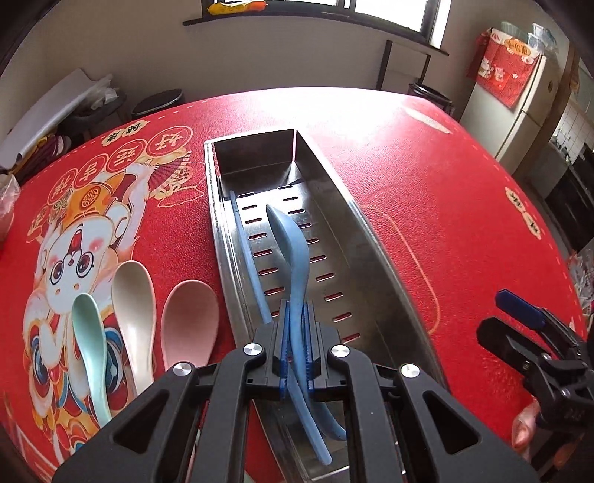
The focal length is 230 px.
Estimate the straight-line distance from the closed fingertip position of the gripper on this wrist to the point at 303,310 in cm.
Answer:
1.6

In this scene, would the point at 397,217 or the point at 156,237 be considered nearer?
the point at 156,237

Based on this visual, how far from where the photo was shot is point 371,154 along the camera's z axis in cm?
25.5

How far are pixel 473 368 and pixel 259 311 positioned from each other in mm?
178

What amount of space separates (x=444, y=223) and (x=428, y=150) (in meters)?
0.153

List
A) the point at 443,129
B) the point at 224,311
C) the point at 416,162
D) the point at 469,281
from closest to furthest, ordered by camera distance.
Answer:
1. the point at 224,311
2. the point at 469,281
3. the point at 416,162
4. the point at 443,129

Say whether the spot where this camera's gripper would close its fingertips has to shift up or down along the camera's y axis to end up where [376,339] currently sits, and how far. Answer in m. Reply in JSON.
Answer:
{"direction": "down", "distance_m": 0.028}

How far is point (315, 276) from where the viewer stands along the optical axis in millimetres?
164

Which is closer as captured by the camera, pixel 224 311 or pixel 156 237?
pixel 224 311

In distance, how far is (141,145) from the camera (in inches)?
10.01

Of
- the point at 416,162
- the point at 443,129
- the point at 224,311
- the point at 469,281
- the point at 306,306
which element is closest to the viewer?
the point at 306,306

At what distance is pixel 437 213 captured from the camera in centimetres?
21.0

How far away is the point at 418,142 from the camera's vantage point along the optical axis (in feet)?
0.960

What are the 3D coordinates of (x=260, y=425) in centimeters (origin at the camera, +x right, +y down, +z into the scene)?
(-2.1, 10.8, 10.6)

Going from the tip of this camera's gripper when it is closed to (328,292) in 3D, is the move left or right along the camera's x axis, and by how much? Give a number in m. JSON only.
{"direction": "right", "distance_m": 0.024}

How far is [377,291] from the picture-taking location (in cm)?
13.8

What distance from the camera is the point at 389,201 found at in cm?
21.2

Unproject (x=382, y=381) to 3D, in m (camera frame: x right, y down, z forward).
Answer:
(0.032, 0.049, 0.069)

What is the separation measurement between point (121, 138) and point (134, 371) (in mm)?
370

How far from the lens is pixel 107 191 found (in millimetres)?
204

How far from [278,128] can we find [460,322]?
23.9 centimetres

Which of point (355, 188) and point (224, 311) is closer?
point (224, 311)

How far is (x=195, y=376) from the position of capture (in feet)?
0.215

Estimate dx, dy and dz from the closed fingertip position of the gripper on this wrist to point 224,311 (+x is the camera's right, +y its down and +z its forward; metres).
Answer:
(-0.047, 0.008, 0.015)

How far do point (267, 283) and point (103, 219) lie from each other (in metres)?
0.196

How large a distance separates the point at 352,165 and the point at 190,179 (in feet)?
0.579

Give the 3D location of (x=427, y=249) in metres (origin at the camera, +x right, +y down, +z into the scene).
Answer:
(0.120, 0.002, 0.183)
